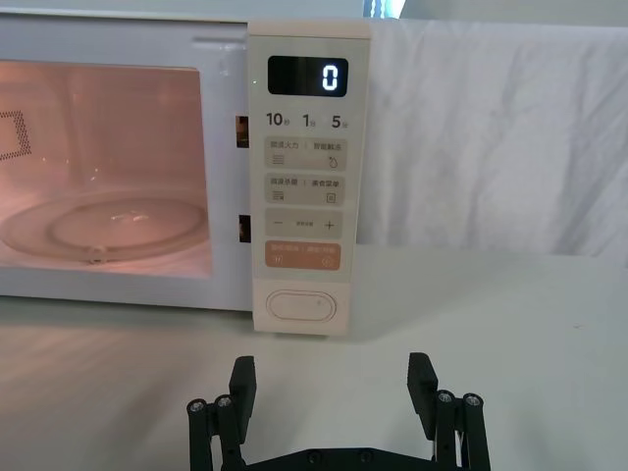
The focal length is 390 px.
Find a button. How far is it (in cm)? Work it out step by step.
Location: (315, 306)
Edges: (267, 304), (335, 307)
Size in pixels = √((335 − 267)² + (307 − 304)²) = 68 px
Physical size ≈ 5.7 cm
Distance = focal length × physical size ÷ size in pixels = 390 × 5.7 ÷ 68 = 32.7 cm
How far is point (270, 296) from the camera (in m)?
0.320
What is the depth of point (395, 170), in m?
0.619
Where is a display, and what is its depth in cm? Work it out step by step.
Location: (292, 76)
Edges: (268, 74), (347, 77)
Size in pixels = √((347 − 268)² + (77 − 74)²) = 79 px
Physical size ≈ 5.2 cm
Distance = focal length × physical size ÷ size in pixels = 390 × 5.2 ÷ 79 = 25.7 cm
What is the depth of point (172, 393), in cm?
28.2
